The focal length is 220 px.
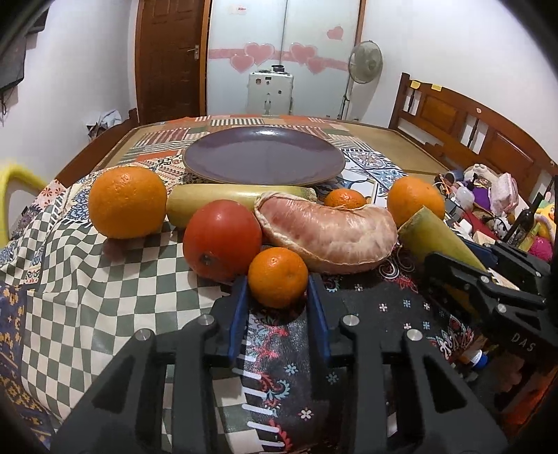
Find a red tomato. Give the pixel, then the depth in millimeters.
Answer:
(222, 240), 109 millimeters

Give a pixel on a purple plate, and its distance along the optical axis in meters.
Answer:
(264, 160), 0.254 meters

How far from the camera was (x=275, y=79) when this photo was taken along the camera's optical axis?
1.428m

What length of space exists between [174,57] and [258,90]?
54.44 inches

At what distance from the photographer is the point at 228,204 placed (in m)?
0.121

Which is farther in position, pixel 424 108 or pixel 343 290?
pixel 424 108

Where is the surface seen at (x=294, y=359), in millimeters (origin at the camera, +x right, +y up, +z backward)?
(8, -71, -96)

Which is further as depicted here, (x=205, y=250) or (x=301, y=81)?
(x=301, y=81)

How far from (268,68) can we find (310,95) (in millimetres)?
522

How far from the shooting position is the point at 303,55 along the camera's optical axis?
5.243 feet

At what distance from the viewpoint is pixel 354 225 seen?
134 mm

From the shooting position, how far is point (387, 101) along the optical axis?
1471 millimetres

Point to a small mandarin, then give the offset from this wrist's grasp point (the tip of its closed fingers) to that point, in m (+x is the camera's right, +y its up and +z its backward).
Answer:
(278, 277), offset (0.000, 0.009, 0.025)

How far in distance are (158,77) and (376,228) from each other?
9.416 feet

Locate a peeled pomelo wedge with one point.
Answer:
[328,233]

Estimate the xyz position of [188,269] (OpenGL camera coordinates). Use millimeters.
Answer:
(-62, -30, -135)

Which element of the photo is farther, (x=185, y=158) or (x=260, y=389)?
(x=185, y=158)

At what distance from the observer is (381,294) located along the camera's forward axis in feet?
0.426

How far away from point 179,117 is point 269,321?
2.831m

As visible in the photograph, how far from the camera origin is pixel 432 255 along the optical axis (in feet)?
0.388

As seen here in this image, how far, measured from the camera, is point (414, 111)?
1.201 metres
